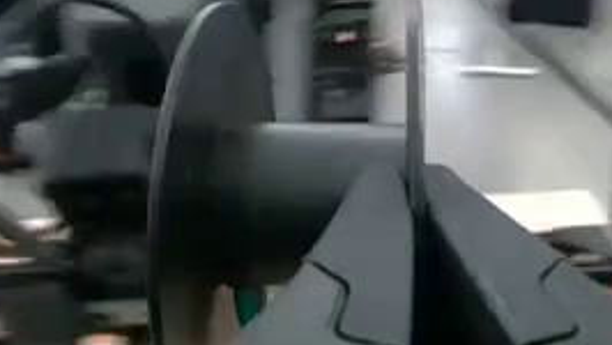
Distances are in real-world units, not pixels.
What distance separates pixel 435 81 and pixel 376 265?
340.8cm

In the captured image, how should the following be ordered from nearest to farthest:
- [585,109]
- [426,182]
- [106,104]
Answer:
[426,182] < [106,104] < [585,109]

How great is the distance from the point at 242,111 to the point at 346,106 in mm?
2756

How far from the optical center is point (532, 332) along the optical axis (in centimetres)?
6.2

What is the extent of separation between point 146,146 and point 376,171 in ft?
0.685

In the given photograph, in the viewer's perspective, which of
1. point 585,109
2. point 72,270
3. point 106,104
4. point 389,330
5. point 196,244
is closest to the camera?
point 389,330

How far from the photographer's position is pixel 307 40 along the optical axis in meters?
2.475

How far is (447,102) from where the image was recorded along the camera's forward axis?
3.211m

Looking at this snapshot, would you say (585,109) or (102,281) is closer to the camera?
(102,281)

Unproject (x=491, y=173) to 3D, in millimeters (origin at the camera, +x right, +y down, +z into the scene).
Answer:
(658, 0, 2640)

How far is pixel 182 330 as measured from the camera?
121 mm

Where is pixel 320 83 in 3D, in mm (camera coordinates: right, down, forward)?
(59, -346, 2861)

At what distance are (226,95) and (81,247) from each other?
208 millimetres

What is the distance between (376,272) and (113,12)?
29.0 centimetres

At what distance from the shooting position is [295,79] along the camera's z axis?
2493 millimetres

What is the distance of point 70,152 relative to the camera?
0.963 feet

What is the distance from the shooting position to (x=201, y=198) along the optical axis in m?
0.128

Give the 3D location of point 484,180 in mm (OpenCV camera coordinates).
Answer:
(620, 24, 2588)

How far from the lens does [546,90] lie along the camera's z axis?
130.59 inches

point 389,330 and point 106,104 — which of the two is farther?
point 106,104

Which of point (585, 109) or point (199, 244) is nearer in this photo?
point (199, 244)

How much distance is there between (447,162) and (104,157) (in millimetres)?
2490

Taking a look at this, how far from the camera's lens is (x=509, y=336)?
0.063m
